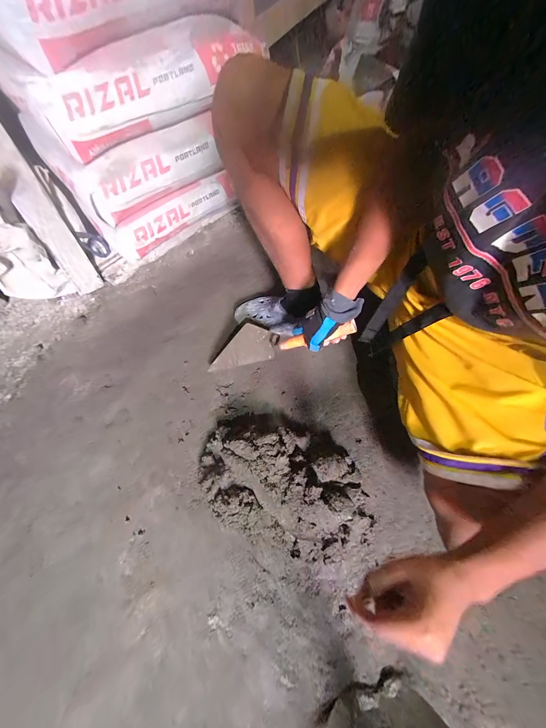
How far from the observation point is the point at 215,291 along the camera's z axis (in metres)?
0.764

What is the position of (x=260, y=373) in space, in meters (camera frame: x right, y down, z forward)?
(-0.033, 0.024, 0.632)

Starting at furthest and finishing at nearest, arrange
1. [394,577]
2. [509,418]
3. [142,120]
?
1. [142,120]
2. [509,418]
3. [394,577]

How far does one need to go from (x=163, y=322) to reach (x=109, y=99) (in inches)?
18.51

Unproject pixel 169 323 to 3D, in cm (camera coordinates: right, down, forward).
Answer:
(-30.2, -11.8, 71.5)

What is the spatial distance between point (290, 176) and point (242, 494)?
1.856 feet

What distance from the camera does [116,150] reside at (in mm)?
567

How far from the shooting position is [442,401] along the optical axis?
0.347 meters

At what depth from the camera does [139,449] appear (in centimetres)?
55.8

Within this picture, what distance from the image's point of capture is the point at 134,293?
0.753 metres

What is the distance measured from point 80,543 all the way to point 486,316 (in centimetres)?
77.0

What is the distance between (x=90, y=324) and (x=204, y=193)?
1.684 ft

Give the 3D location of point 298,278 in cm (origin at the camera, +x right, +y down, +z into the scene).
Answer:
(5.6, -19.0, 53.9)

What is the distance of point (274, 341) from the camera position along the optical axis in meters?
0.552

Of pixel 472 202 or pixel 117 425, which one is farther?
pixel 117 425

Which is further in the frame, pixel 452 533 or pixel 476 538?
pixel 452 533

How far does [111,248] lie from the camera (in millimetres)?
766

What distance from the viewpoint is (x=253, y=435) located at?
49.3 cm

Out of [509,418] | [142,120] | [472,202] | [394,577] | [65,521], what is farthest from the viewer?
[142,120]

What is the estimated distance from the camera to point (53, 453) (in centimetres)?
55.3

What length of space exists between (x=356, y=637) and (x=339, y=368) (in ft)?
1.659

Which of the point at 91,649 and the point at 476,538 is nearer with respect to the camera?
the point at 476,538

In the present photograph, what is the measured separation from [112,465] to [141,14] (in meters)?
0.917
